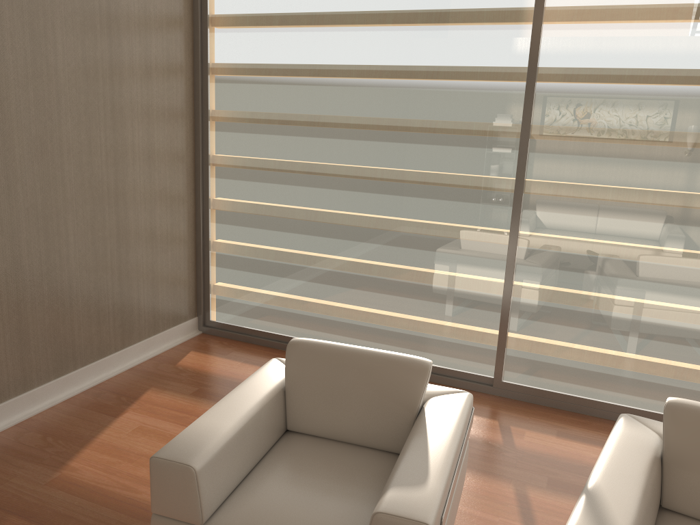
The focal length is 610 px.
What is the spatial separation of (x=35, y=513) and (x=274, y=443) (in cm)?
104

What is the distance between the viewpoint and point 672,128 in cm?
306

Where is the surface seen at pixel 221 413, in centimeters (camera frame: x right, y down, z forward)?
(-45, 53, 212)

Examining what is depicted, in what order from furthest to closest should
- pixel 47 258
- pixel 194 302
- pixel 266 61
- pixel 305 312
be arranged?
pixel 194 302 → pixel 305 312 → pixel 266 61 → pixel 47 258

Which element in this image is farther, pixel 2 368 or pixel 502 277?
pixel 502 277

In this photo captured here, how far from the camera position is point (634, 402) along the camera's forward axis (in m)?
3.40

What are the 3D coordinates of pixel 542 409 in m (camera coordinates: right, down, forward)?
(1.13, 0.86, 3.56)

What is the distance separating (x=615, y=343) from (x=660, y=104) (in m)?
1.29

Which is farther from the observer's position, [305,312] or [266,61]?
[305,312]

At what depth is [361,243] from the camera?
389 cm

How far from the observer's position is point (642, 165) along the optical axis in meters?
3.15

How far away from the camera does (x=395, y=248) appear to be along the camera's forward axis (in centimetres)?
381

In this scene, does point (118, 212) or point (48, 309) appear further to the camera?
point (118, 212)

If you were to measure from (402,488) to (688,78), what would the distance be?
251cm

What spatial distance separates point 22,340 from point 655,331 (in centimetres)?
335

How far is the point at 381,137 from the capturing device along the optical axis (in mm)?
3700

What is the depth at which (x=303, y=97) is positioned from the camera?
3853 millimetres

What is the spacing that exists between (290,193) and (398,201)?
2.49 ft

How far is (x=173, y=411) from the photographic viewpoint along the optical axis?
3.32 meters

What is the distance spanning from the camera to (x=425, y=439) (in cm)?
202

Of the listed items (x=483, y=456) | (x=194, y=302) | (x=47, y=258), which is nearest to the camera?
(x=483, y=456)

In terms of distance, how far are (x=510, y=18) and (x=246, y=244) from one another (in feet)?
7.25

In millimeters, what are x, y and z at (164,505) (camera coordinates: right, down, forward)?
(-572, 749, 1868)
